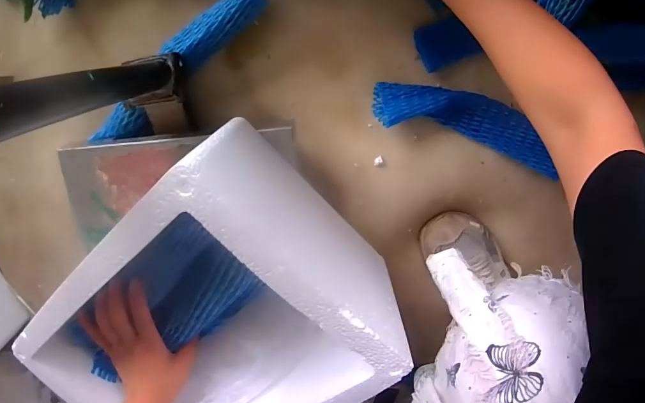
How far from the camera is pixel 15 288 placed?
1.931 ft

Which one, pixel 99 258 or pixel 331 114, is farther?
pixel 331 114

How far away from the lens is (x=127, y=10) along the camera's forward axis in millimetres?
405

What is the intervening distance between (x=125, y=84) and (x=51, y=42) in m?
0.281

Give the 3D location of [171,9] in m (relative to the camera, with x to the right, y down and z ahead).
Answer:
(-0.184, -0.228, 0.409)

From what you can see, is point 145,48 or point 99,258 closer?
point 99,258

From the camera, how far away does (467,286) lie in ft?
0.901

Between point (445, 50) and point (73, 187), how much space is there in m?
0.477

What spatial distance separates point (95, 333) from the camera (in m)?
0.334

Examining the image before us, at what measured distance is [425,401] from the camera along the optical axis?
0.827ft

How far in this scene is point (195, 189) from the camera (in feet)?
0.745

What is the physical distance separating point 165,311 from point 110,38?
1.127ft

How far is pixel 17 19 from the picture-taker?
39.1 centimetres

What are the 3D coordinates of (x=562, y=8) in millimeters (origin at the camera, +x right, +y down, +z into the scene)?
(233, -168, 287)

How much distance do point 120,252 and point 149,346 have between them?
0.491ft

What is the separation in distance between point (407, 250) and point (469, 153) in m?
0.150

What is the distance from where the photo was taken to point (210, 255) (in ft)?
1.047

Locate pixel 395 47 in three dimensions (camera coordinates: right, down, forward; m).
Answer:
(0.086, -0.173, 0.421)

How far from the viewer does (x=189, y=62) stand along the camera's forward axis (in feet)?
1.309

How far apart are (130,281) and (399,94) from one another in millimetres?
337
